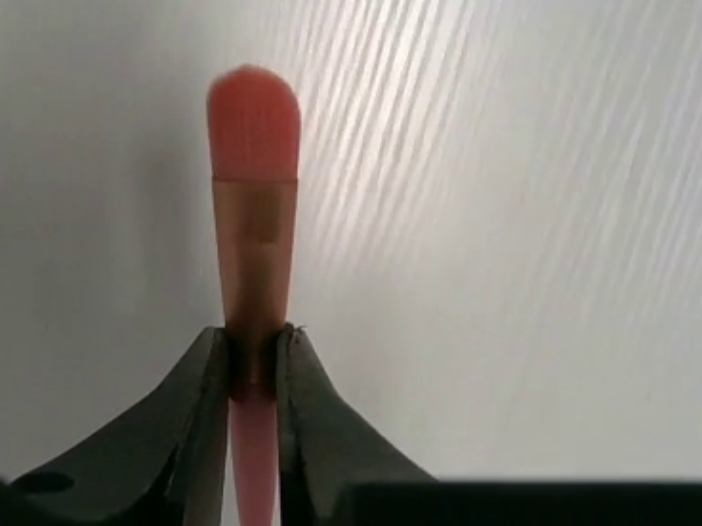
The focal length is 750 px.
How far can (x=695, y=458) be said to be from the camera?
25.5 centimetres

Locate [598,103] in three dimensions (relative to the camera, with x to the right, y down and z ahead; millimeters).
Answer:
(70, -46, 220)

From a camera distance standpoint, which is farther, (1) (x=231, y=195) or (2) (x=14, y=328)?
(2) (x=14, y=328)

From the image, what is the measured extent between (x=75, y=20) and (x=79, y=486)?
0.16 metres

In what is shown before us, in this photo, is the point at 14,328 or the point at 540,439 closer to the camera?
the point at 14,328

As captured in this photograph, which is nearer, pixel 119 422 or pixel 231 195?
pixel 119 422

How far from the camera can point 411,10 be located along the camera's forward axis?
205mm

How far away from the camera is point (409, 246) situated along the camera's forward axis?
221 millimetres

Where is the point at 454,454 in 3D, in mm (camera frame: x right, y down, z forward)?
(33, 61, 241)

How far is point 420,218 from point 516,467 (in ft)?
0.29

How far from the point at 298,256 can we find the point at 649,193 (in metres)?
0.11

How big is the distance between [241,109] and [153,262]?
111 mm

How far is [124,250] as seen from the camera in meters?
0.21

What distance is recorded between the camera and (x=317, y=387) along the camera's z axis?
0.11 m

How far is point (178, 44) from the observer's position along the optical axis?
19.8cm

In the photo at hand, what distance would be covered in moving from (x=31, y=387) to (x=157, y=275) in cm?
5.1

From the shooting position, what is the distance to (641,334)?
24.0cm

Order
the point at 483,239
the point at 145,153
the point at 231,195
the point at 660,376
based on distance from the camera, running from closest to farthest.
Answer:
the point at 231,195 → the point at 145,153 → the point at 483,239 → the point at 660,376

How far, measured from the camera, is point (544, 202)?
0.737ft

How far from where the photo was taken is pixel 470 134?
216 mm

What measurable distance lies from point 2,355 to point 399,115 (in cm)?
13.4

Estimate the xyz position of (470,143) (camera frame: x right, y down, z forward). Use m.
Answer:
(0.034, -0.034, 0.217)

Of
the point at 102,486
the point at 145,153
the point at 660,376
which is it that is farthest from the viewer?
the point at 660,376
